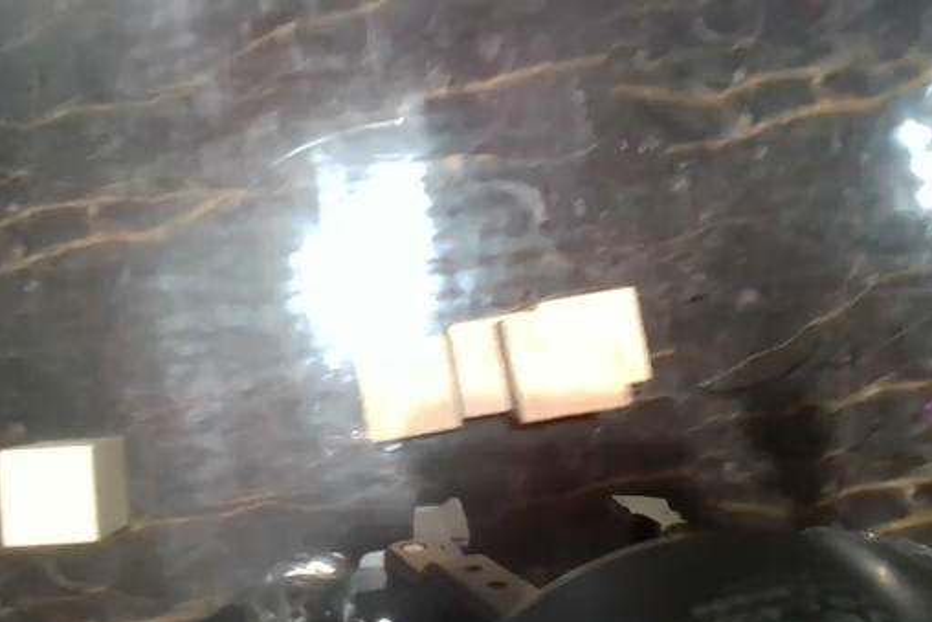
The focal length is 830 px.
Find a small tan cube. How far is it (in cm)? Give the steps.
Pixel: (63, 505)
Opposite edges: (58, 440), (65, 543)
Span in pixels = sqrt((65 - 58)^2 + (543 - 440)^2) = 103 px
Actual span: about 3.1 cm
Distance = focal length * actual span / span in pixels = 830 * 3.1 / 103 = 25.0 cm
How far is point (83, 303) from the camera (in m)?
0.28
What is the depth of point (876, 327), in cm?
27.8
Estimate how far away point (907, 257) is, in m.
0.28
